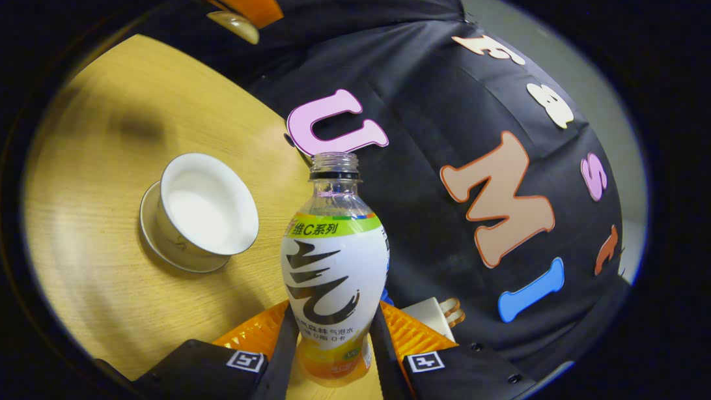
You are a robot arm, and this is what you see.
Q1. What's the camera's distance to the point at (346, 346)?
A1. 9.7 cm

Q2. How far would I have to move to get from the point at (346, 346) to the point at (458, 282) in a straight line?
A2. 59.8 cm

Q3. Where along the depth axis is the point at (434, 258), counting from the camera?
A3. 59.1 cm

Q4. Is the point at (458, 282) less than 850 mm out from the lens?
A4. yep

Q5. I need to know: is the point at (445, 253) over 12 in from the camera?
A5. yep

